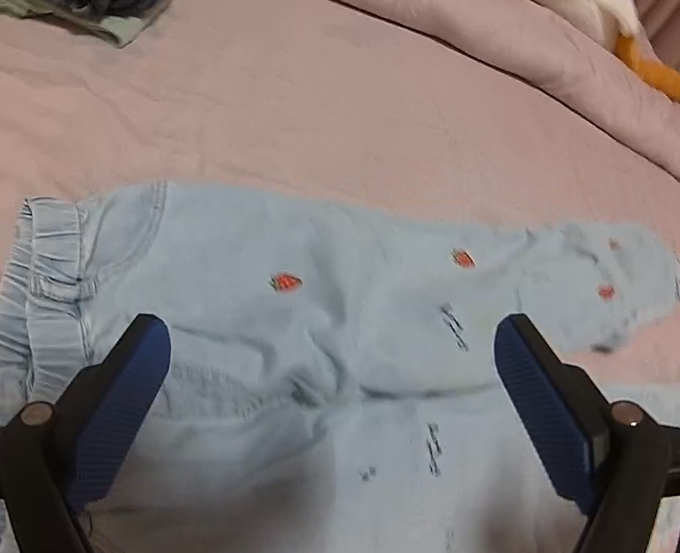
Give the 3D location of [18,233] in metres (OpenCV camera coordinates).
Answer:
(-0.179, -0.016, 0.208)

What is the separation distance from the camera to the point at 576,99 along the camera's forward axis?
0.602 meters

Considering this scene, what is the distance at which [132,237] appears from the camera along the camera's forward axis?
0.811ft

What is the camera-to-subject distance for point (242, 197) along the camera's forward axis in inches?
11.49

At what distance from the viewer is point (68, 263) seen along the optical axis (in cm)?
21.5

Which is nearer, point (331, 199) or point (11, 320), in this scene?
point (11, 320)

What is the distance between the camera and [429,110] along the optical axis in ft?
1.512

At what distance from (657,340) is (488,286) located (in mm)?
285

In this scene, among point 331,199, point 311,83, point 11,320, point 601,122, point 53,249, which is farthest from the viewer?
point 601,122

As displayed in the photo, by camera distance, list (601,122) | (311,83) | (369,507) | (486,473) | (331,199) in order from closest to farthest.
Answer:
(369,507), (486,473), (331,199), (311,83), (601,122)

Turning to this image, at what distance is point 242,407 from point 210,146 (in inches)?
7.67

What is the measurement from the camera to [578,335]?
33.1cm

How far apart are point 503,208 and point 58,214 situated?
380 mm

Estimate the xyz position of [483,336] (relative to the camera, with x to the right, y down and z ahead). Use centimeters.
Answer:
(9.3, 4.2, 28.8)

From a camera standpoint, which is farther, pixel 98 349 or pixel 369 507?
pixel 369 507

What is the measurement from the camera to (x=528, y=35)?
553 millimetres

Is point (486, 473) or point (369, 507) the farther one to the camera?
point (486, 473)

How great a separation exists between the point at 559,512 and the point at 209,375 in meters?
0.269

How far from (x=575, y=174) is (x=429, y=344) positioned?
1.297 feet

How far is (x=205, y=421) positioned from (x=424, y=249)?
0.212 m

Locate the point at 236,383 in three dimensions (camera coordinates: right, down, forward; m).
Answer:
(-0.052, 0.056, 0.225)

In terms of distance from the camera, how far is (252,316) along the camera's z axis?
24.6 centimetres

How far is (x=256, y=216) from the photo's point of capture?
290 mm
